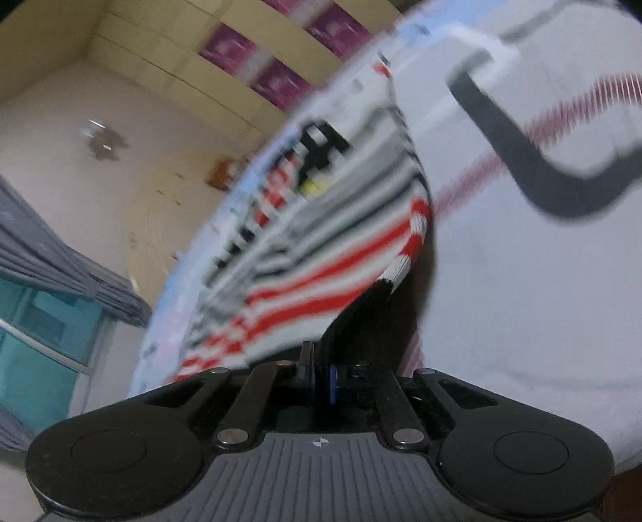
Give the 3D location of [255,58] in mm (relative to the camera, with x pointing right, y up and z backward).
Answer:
(-639, 2077, -2219)

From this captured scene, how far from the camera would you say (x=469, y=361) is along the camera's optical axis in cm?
15.1

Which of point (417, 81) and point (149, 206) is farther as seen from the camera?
point (149, 206)

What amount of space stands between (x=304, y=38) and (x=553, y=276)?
2955 millimetres

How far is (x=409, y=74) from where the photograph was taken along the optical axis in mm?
380

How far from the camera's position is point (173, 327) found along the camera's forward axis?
2.531ft

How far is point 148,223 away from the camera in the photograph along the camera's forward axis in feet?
5.661

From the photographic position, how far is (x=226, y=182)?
7.651 ft

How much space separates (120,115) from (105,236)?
1332 millimetres

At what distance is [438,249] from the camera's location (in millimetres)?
205

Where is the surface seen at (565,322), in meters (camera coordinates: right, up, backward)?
(0.124, -0.023, -0.115)

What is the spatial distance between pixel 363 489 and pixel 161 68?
11.220ft

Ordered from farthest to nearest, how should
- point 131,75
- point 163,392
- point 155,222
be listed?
point 131,75 > point 155,222 > point 163,392

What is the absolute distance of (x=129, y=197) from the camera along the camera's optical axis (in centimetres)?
176.4

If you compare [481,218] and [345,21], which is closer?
[481,218]

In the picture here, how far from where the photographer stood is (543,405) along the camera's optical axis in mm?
107

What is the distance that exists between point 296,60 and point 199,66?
0.963 meters

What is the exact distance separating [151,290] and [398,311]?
5.646 ft

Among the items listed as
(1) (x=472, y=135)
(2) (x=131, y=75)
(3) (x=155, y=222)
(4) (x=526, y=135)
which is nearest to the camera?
(4) (x=526, y=135)

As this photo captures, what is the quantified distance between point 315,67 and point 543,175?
289.7cm

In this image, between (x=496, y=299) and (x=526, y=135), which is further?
(x=526, y=135)

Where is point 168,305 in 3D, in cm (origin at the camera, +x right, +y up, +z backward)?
(-56.1, -9.9, -97.7)

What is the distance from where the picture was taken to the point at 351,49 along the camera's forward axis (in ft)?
7.094
